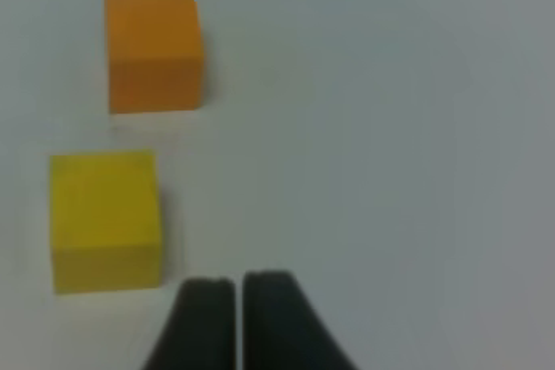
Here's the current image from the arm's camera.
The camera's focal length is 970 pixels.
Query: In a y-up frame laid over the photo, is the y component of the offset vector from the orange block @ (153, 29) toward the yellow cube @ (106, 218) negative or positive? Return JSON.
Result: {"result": "negative"}
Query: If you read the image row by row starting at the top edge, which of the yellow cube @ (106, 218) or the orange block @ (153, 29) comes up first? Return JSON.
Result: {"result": "the orange block"}
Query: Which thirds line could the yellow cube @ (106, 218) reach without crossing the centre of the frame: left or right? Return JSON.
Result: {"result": "left"}
